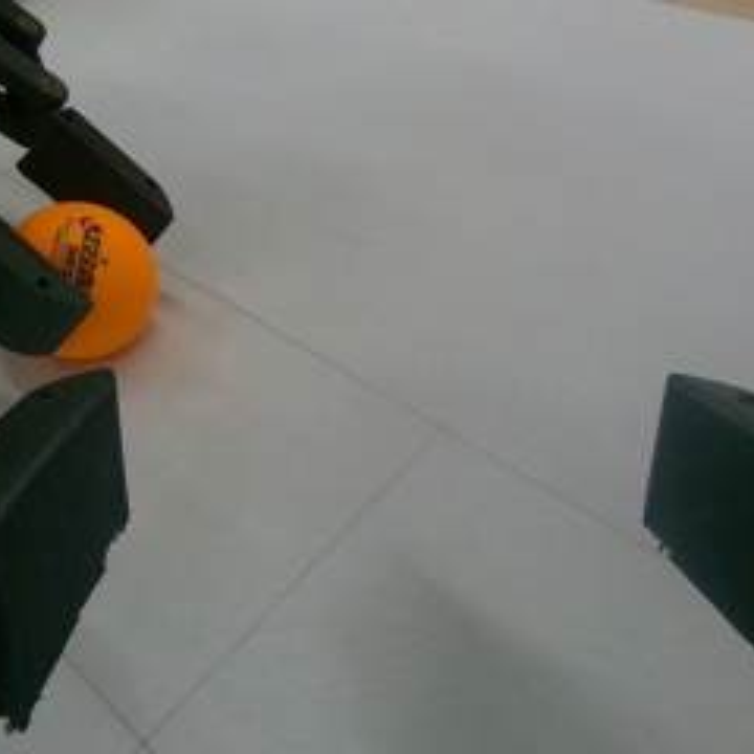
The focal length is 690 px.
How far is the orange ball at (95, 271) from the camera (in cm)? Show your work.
True size ≈ 3.7 cm
Opposite edges: (73, 202), (119, 345)
Size in pixels = sqrt((119 - 73)^2 + (345 - 202)^2) = 150 px
Distance from the camera = focal length * true size / size in pixels = 690 * 3.7 / 150 = 17.0 cm
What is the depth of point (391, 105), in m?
0.284
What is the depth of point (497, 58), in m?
0.312
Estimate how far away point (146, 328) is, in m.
0.197
